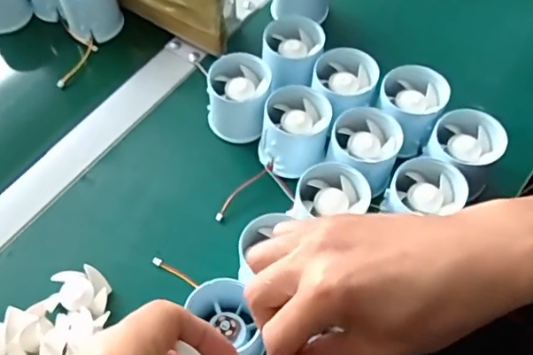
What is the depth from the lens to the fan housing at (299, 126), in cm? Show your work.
Edge pixels: (295, 85), (295, 179)
Real size across the view ≈ 7.5 cm
Size in pixels = 179 − 85 = 94 px
Focal length ≈ 540 px
Distance = focal length × real size ÷ size in pixels = 540 × 7.5 ÷ 94 = 43.1 cm
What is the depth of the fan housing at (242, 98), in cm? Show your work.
Edge pixels: (239, 52), (239, 145)
Real size across the view ≈ 7.8 cm
Size in pixels = 145 − 52 = 93 px
Distance = focal length × real size ÷ size in pixels = 540 × 7.8 ÷ 93 = 45.3 cm
